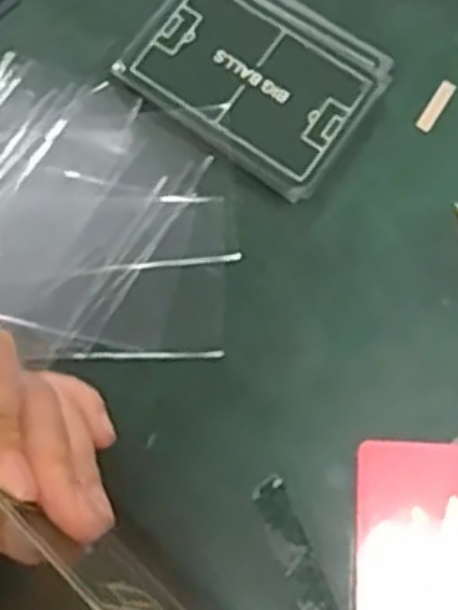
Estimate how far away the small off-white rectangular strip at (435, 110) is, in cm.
34.4
